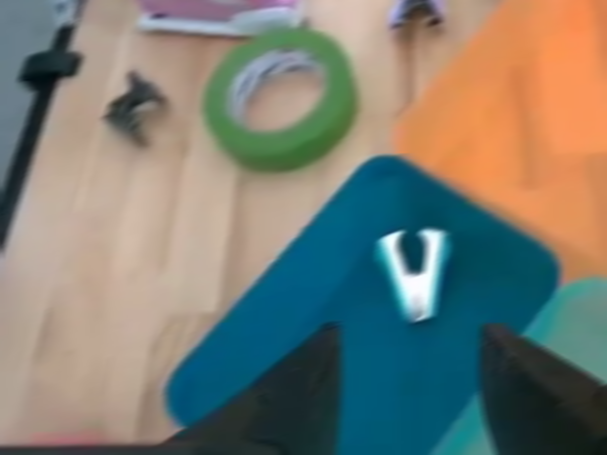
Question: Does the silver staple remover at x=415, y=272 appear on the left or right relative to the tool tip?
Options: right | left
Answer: right

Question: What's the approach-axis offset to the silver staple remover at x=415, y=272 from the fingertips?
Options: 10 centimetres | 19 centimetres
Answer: 19 centimetres

